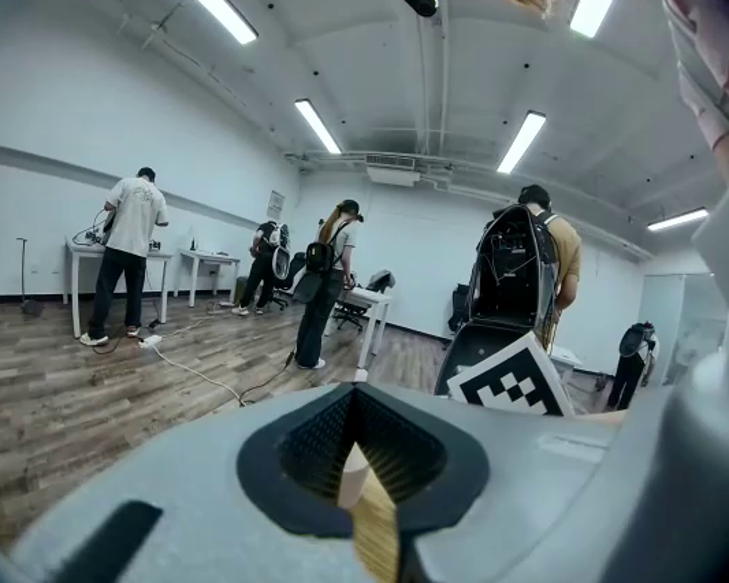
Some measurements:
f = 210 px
- Which has the lower depth value, the spot at 196,309 or the spot at 454,225?
[A] the spot at 454,225 [B] the spot at 196,309
- [B]
- Which one is less deep in the scene, the spot at 327,141 or the spot at 412,303?
[A] the spot at 327,141 [B] the spot at 412,303
- [A]
- Estimate the camera's range to the spot at 218,333.
[A] 183 centimetres [B] 41 centimetres [C] 87 centimetres
- [A]
- Estimate the camera's range to the spot at 275,199.
[A] 247 centimetres [B] 535 centimetres [C] 364 centimetres [D] 168 centimetres
- [C]
- Find the depth of the spot at 323,378.
[A] 97 centimetres [B] 170 centimetres
- [B]
- How far is the spot at 196,309 from the spot at 275,199?
[A] 130 centimetres [B] 258 centimetres
- [B]
